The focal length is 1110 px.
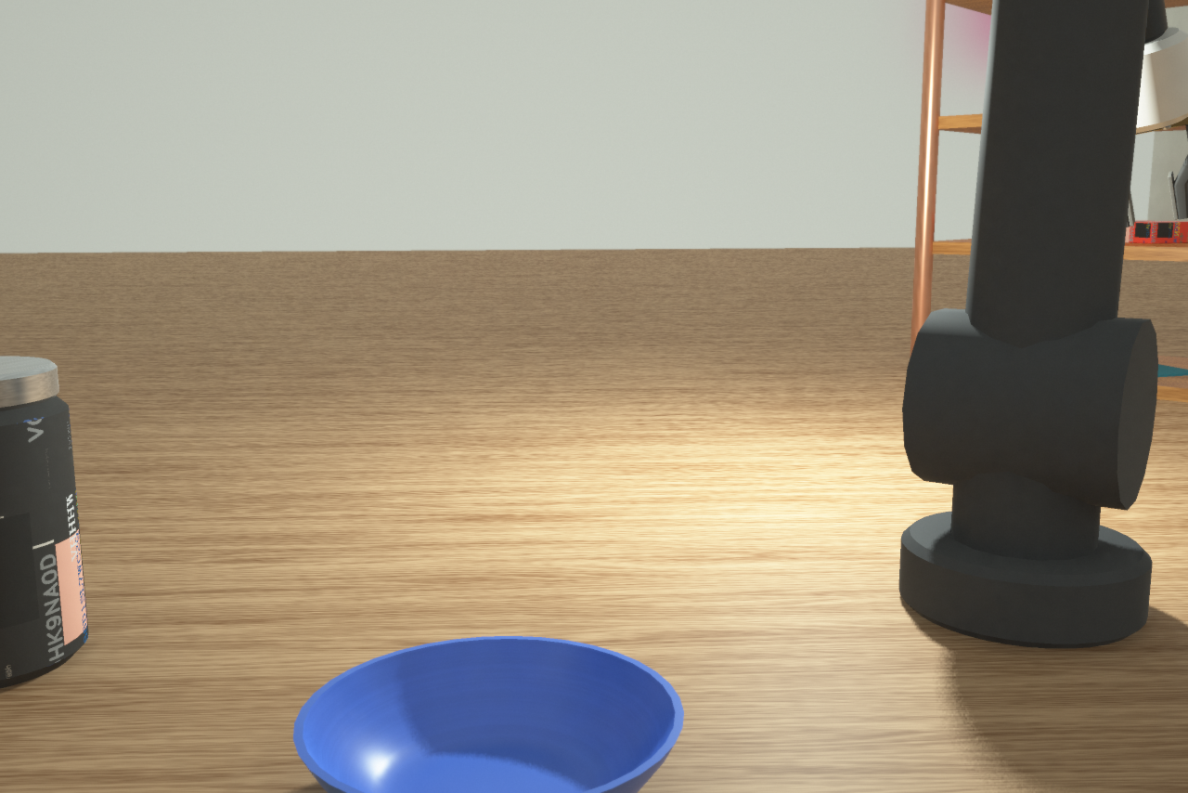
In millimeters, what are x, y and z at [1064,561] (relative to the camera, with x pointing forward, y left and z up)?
(513, -218, -76)

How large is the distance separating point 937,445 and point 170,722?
35.7cm

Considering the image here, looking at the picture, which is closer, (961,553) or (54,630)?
(54,630)

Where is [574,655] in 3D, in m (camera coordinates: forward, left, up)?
(0.424, 0.007, -0.099)

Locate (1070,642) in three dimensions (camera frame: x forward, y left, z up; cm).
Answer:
(49.6, -21.3, -11.0)

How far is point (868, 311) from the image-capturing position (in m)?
2.023

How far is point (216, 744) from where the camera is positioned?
0.416 metres

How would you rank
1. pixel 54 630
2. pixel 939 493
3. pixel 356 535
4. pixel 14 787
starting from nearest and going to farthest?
pixel 14 787, pixel 54 630, pixel 356 535, pixel 939 493

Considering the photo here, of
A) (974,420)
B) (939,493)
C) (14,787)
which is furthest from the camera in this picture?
(939,493)

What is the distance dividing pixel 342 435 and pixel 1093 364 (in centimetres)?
65.5

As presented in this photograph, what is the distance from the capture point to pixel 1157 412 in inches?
41.45

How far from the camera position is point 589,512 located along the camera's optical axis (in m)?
0.725

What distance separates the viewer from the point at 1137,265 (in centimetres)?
340.2

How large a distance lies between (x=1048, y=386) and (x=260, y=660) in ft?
1.215

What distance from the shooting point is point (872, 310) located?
2.040 meters

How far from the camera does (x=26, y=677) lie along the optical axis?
0.469 meters

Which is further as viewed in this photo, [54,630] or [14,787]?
[54,630]

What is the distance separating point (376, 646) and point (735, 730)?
6.88 inches

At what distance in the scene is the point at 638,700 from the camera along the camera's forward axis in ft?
1.307

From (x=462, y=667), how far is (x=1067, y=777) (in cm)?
22.2

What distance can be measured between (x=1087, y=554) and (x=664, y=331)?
123.2 centimetres

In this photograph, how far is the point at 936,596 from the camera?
523mm

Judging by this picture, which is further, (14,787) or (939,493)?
(939,493)
